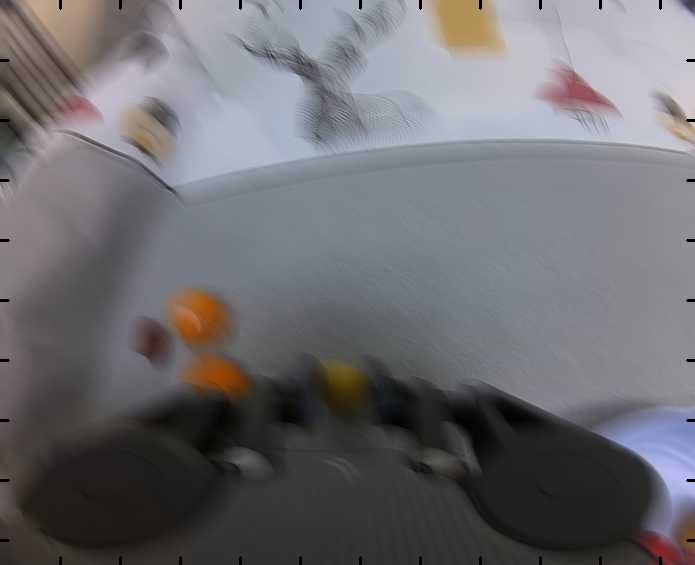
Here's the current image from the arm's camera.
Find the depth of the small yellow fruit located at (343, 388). ~13.0 cm
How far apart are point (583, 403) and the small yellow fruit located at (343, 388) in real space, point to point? ~12.6 cm
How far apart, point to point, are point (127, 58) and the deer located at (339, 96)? ~33.7 cm
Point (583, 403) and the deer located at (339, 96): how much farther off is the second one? ~16.1 cm
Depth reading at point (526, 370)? ~14.9 cm
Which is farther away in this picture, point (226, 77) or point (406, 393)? Point (226, 77)
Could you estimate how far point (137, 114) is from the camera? ~25.4 cm
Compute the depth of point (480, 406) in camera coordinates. ~7.9 cm
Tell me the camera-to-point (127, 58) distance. ~29.5 cm
